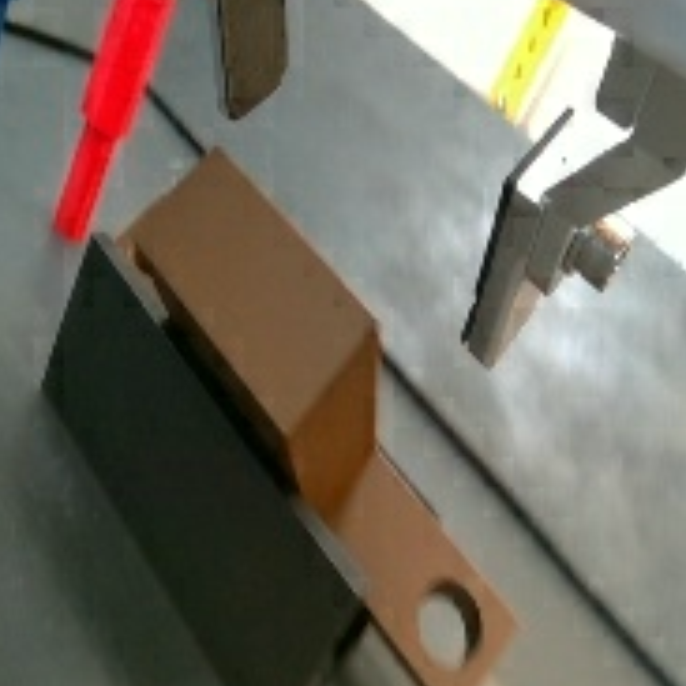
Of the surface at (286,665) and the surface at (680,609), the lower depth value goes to the surface at (286,665).
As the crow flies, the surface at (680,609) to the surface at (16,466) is 0.341 m.
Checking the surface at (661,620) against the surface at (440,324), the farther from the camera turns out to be the surface at (440,324).
